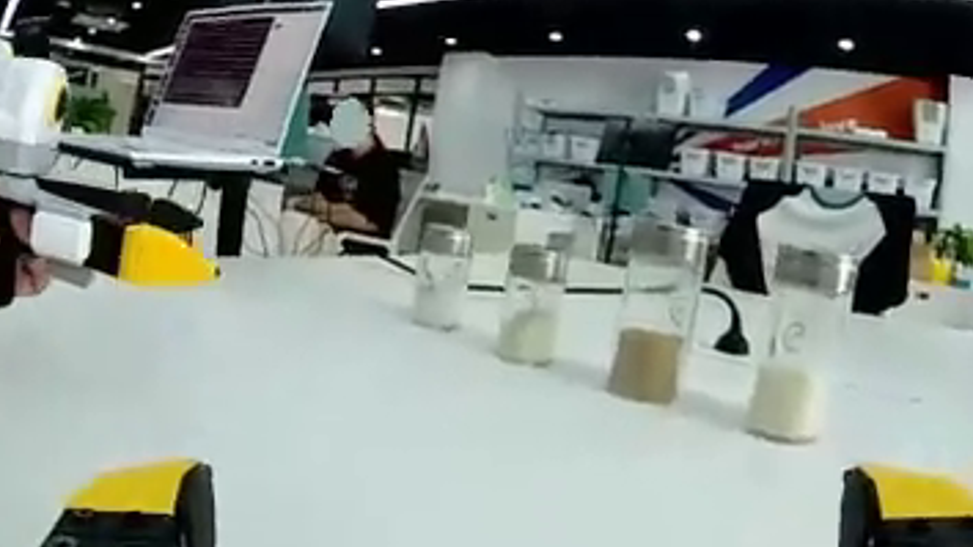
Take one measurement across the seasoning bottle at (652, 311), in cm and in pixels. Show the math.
Real size ≈ 4.9 cm
Opposite edges: (622, 307), (693, 318)
Size in pixels = √((693 − 622)² + (318 − 307)²) = 72 px
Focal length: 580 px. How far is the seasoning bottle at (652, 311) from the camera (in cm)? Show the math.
Depth = focal length × real size / size in pixels = 580 × 4.9 / 72 = 39.5 cm
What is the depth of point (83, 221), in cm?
21.6
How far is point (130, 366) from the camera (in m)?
0.267
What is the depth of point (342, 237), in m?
2.421
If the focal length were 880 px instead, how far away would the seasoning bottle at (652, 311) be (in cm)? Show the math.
Depth = focal length × real size / size in pixels = 880 × 4.9 / 72 = 59.9 cm
